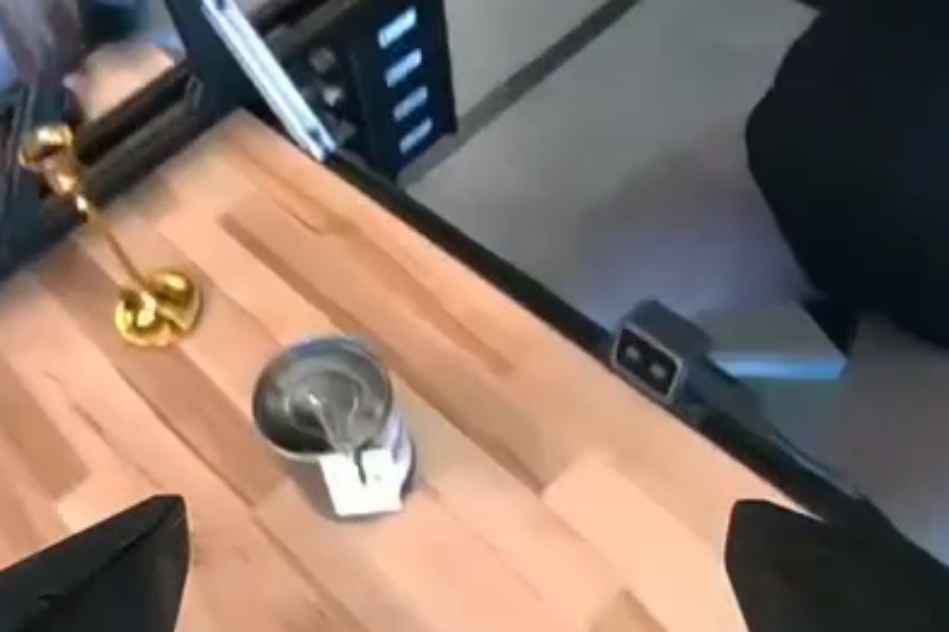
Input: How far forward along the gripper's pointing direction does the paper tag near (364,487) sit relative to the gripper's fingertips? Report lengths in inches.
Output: approx. 11.3 inches
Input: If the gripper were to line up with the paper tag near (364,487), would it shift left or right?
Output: left
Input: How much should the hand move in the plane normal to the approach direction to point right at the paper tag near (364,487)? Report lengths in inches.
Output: left by 1.0 inches; down by 5.0 inches
